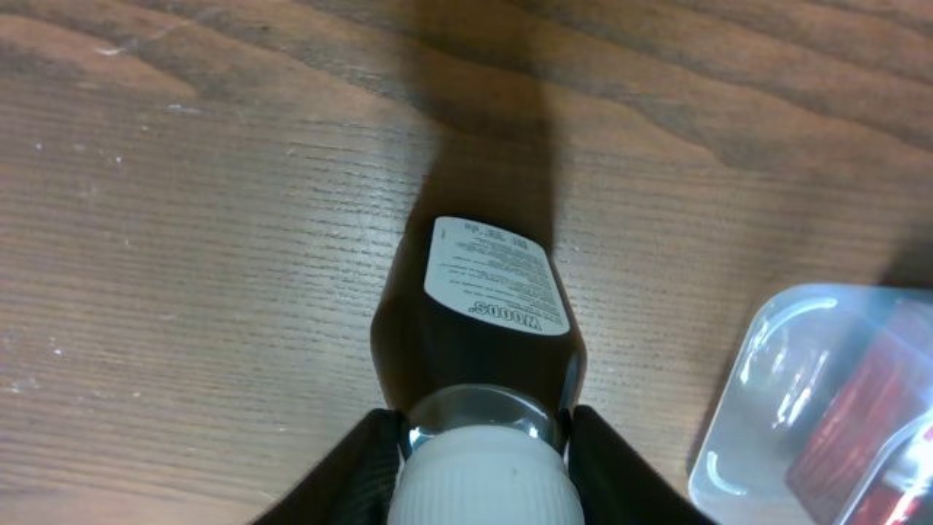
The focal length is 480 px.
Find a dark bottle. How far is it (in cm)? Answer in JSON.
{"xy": [477, 341], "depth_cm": 9.5}
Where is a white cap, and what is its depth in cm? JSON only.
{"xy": [484, 476], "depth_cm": 7.1}
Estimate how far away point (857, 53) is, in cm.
13.7
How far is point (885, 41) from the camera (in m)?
0.14
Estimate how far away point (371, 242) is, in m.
0.16
